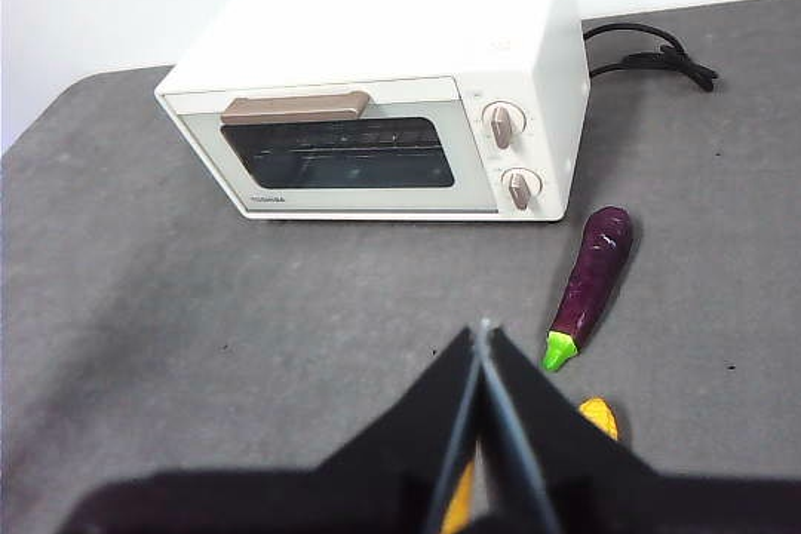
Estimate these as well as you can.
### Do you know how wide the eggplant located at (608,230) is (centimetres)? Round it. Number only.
4

